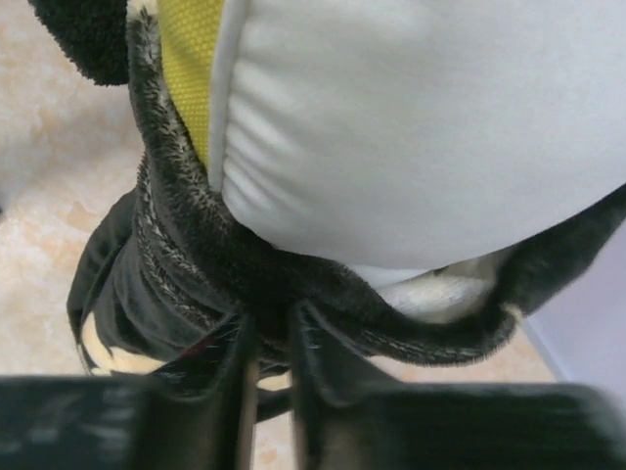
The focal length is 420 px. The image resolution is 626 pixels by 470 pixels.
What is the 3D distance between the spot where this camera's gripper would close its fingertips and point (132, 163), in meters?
0.432

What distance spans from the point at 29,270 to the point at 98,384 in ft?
1.630

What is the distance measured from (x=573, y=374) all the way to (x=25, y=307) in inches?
30.95

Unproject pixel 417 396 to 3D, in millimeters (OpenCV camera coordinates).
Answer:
(8, 13, 33)

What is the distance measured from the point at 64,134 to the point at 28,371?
0.271 metres

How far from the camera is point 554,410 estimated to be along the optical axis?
0.034 meters

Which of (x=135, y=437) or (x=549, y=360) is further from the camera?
(x=549, y=360)

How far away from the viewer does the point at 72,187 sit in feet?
1.556

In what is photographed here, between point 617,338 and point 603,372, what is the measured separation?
7.8cm

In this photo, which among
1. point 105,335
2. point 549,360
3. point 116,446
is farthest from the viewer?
point 549,360

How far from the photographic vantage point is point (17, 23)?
1.637 feet

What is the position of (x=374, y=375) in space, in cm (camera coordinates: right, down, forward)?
(1.1, 2.5, 7.7)

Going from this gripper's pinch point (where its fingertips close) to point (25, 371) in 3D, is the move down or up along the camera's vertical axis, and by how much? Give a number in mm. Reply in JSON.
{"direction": "down", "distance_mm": 118}

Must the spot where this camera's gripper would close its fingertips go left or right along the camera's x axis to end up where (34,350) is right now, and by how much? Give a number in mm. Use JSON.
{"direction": "left", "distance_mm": 276}

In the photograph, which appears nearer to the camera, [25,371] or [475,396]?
[475,396]

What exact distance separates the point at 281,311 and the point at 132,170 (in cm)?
44.7

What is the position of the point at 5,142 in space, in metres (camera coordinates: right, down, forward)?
(-0.353, -0.106, 0.458)

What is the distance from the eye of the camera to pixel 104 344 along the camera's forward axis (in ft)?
0.944

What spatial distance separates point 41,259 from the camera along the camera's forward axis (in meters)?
0.442

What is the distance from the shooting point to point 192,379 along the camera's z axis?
72 millimetres

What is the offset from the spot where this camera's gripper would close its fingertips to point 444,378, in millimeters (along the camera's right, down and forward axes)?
(197, 179, 454)

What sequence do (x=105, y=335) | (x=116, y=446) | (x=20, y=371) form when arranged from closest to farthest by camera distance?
(x=116, y=446) → (x=105, y=335) → (x=20, y=371)

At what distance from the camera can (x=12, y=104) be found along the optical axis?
47.2 cm

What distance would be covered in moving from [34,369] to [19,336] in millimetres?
38

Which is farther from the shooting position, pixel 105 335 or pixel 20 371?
pixel 20 371

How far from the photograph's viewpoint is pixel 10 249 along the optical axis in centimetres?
43.2

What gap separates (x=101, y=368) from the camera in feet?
1.036
